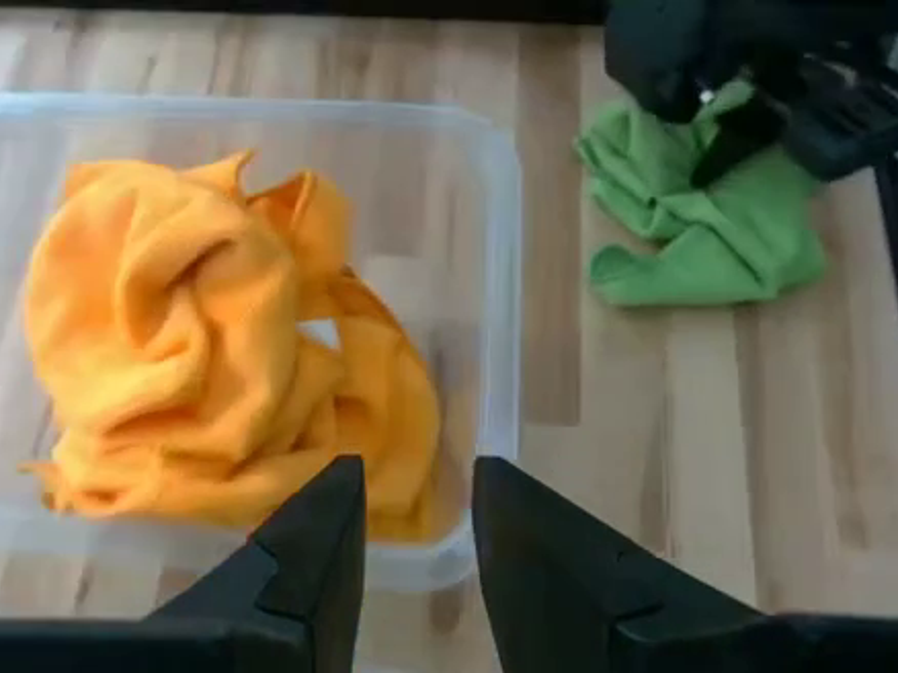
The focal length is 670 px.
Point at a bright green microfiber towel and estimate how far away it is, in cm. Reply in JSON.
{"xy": [741, 253], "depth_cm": 37.2}
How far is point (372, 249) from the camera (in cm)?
41.5
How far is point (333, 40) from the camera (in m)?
0.481
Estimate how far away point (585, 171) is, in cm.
42.7
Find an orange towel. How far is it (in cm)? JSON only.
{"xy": [212, 403], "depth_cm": 22.9}
